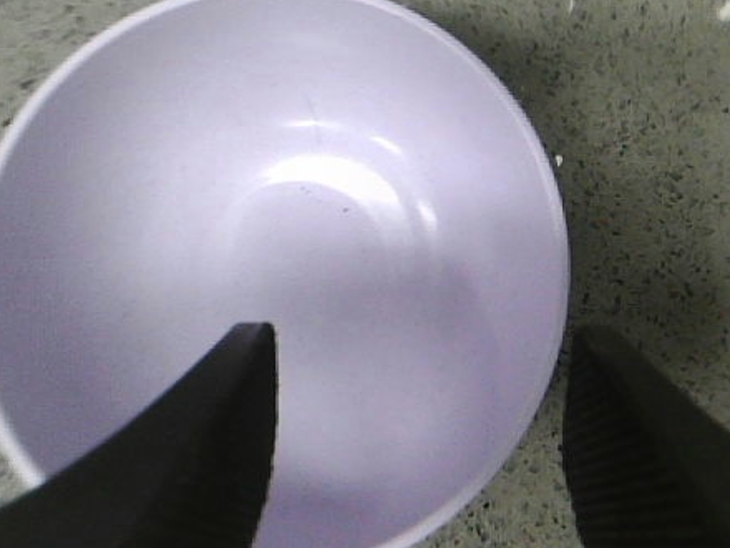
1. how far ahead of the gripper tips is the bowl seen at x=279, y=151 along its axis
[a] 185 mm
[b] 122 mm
[b]
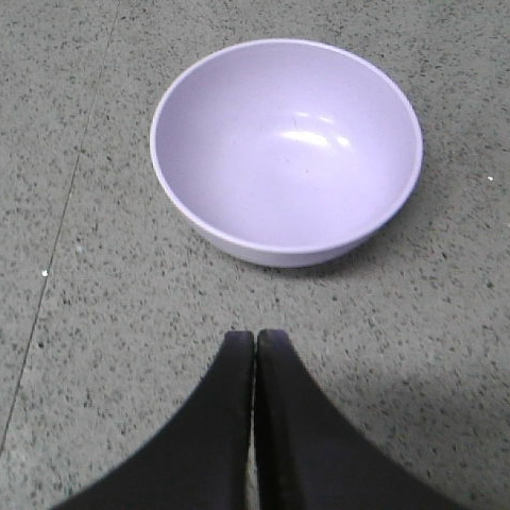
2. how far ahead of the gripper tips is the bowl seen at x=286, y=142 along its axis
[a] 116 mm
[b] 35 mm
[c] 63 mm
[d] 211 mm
[d]
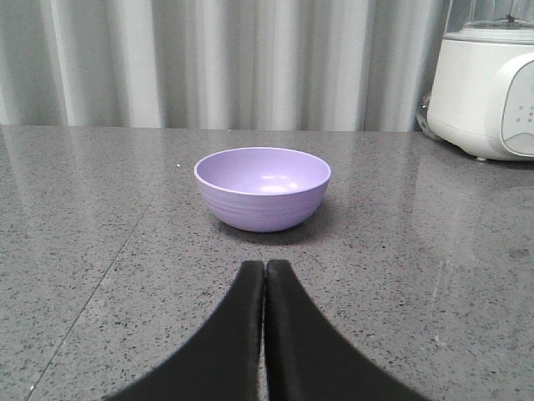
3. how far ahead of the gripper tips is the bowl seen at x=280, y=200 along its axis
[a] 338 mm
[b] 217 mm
[b]
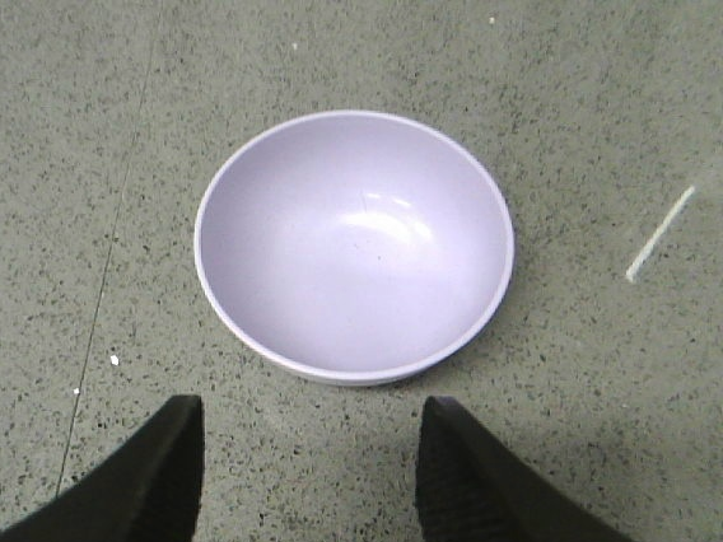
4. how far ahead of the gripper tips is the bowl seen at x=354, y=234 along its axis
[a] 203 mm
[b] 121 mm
[a]
